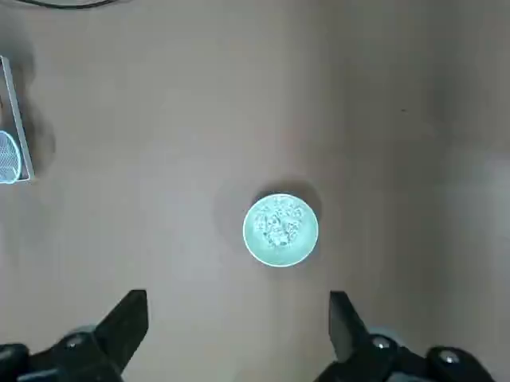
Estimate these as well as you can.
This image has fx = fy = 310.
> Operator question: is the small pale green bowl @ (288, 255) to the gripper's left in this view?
no
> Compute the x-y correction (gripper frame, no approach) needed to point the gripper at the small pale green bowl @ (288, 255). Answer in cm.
6.1 cm to the right; 11.6 cm down
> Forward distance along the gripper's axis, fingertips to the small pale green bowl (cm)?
around 41.9 cm
